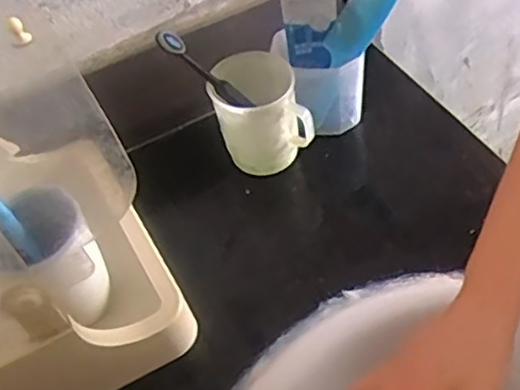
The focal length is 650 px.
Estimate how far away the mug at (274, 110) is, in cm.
66.0
